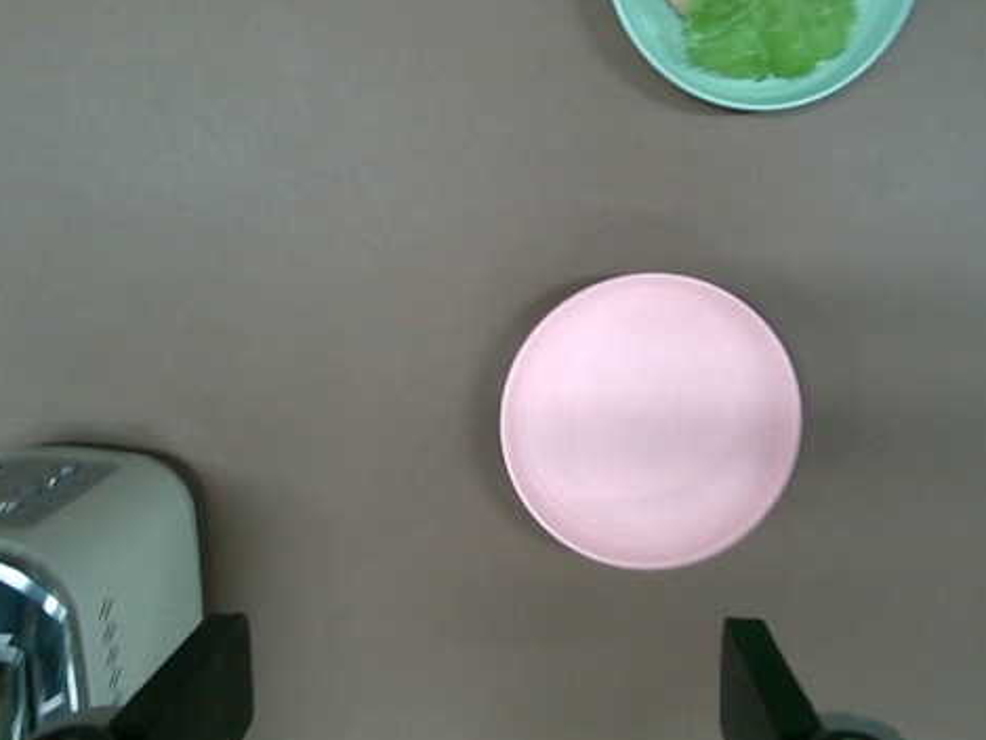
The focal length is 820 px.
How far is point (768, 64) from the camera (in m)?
0.52
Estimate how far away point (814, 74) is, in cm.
52.4
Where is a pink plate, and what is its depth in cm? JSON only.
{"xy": [648, 398], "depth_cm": 56.3}
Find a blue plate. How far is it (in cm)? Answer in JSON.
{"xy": [652, 24], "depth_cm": 51.5}
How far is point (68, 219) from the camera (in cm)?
52.6
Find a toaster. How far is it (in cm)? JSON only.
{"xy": [32, 581], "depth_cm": 38.8}
